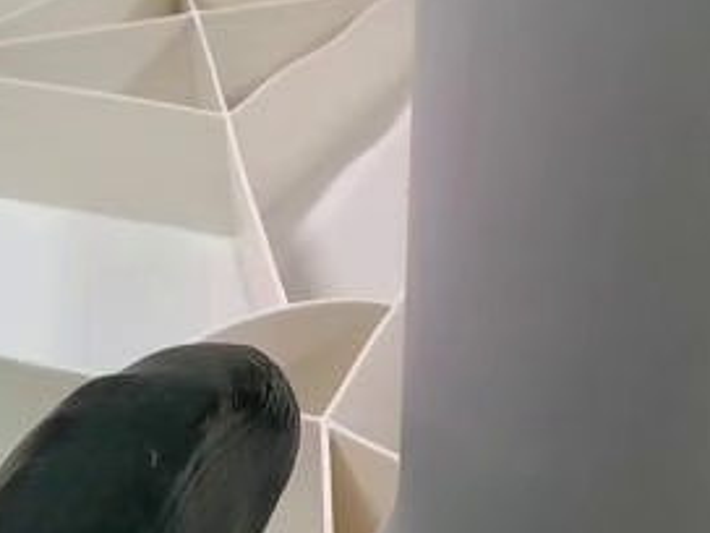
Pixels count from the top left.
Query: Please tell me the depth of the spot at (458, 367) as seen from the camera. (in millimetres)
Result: 72 millimetres
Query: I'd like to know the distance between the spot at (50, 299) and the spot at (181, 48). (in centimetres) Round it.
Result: 12 centimetres
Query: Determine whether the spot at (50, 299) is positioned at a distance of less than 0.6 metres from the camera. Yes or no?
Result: Yes
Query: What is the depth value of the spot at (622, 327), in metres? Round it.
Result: 0.06 metres
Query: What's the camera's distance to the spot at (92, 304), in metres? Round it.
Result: 0.25 metres
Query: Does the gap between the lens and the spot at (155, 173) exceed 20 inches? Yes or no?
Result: No
